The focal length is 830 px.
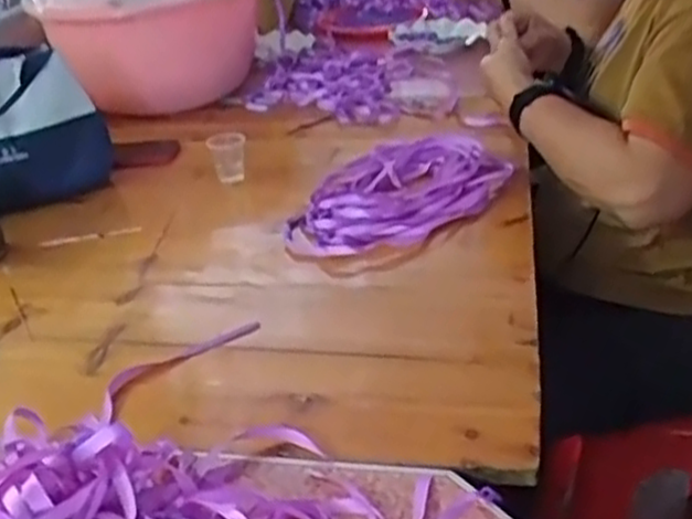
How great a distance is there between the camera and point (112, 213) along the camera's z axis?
1.087 m

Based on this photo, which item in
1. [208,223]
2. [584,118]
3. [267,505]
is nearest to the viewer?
[267,505]

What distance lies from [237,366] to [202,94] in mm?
818

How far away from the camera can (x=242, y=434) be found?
0.631 meters

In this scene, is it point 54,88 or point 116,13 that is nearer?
point 54,88

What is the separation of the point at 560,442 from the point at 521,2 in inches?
36.42

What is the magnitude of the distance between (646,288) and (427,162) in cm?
31.1

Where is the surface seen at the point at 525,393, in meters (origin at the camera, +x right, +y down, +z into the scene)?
(0.141, 0.105, 0.651)

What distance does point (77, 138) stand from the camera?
3.490 ft

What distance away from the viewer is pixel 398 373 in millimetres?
676

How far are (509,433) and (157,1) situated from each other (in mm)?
952

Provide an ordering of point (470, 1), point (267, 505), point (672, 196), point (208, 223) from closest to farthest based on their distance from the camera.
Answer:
point (267, 505) < point (672, 196) < point (208, 223) < point (470, 1)

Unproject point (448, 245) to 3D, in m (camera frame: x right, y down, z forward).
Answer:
(0.106, -0.014, 0.863)

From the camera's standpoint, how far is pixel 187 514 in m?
0.523

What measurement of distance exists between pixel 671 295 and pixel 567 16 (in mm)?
872

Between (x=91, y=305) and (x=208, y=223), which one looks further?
(x=208, y=223)

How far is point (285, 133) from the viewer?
1.296 m

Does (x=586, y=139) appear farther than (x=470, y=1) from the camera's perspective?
No

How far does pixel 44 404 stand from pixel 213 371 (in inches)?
5.93

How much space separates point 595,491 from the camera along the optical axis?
1.301 metres

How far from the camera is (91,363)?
74.1cm

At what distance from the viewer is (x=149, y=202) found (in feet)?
3.761

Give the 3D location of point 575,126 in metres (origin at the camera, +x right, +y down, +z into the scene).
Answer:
(0.240, -0.139, 0.879)
